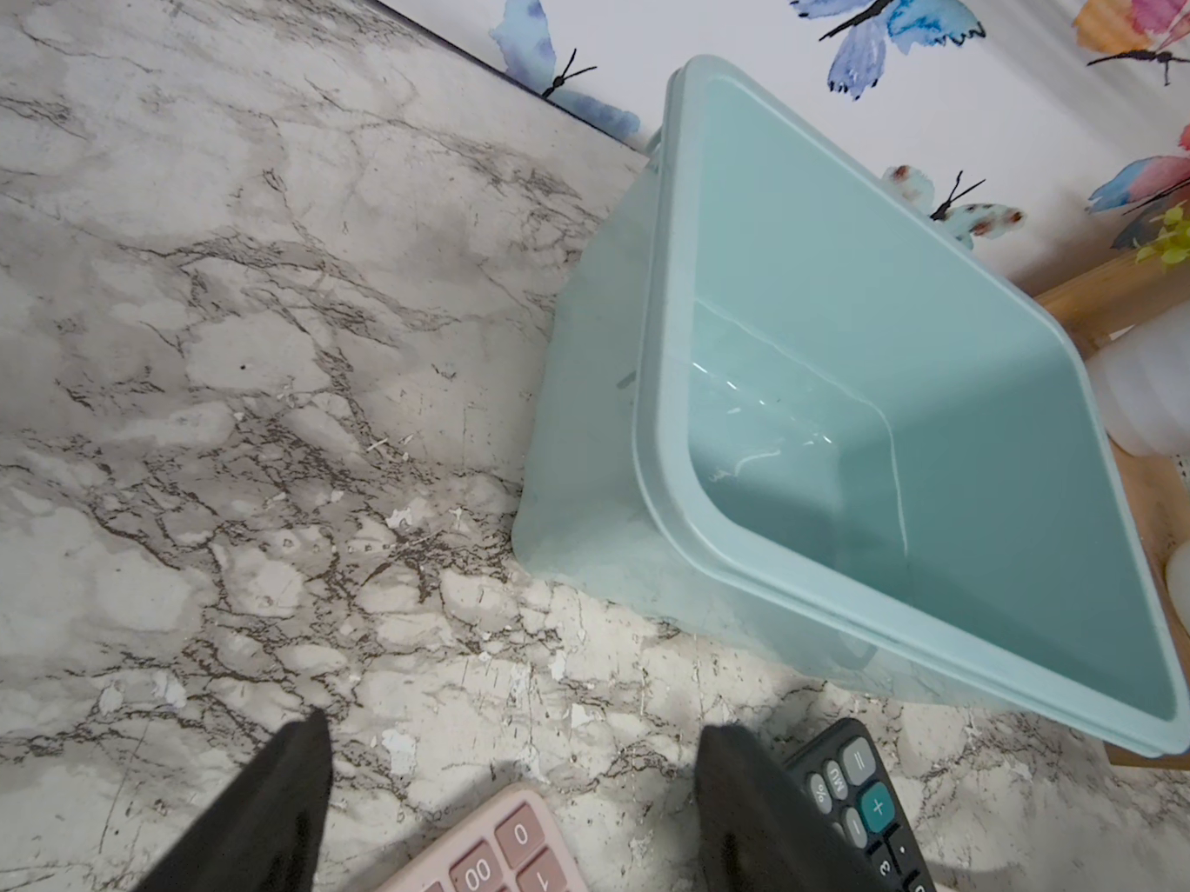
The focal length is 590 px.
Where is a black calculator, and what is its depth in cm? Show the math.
Pixel: (837, 768)
Edge pixels: (815, 738), (932, 878)
Apparent span = sqrt((932 - 815)**2 + (878 - 738)**2) = 182 px
True span ~ 9.4 cm
Distance = focal length * true span / apparent span = 590 * 9.4 / 182 = 30.5 cm
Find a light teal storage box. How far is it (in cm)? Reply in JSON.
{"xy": [819, 461], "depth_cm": 40.5}
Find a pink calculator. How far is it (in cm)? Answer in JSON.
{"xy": [495, 877], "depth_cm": 22.6}
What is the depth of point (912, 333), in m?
0.335
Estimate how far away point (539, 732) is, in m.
0.264
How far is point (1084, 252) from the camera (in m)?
0.541
